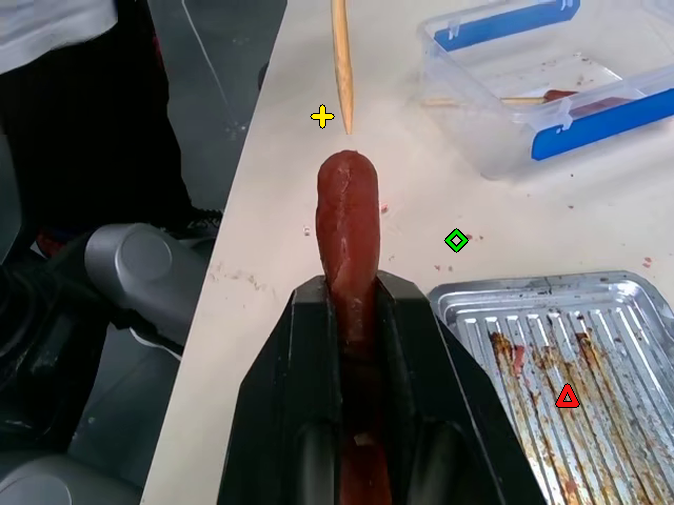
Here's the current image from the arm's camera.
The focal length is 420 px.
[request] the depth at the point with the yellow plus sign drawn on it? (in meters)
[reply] 0.365
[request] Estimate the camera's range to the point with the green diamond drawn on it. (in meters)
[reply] 0.277
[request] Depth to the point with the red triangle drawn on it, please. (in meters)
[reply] 0.214
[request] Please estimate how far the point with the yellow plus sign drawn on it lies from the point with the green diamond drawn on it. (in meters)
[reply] 0.167
